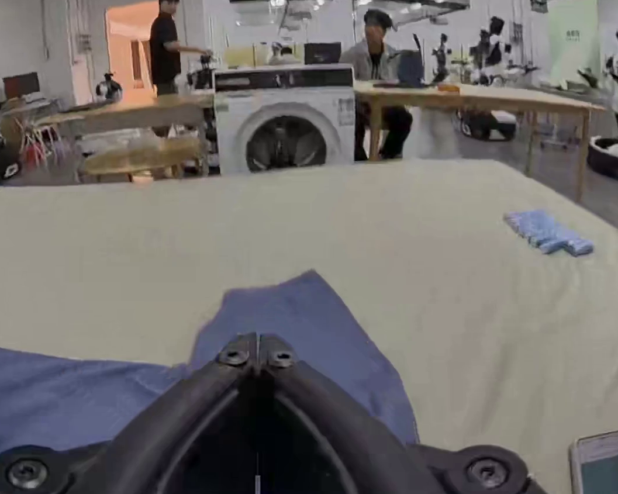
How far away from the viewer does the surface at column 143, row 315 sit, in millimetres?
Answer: It's about 385mm away.
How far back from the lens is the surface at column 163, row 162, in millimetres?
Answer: Estimated at 1473mm.
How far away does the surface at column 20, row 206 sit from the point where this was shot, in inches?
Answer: Looks like 25.9in.
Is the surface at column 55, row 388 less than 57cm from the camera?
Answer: Yes
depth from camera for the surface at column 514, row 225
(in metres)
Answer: That's 0.579m.
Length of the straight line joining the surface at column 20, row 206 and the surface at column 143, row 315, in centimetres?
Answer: Approximately 64.8cm.
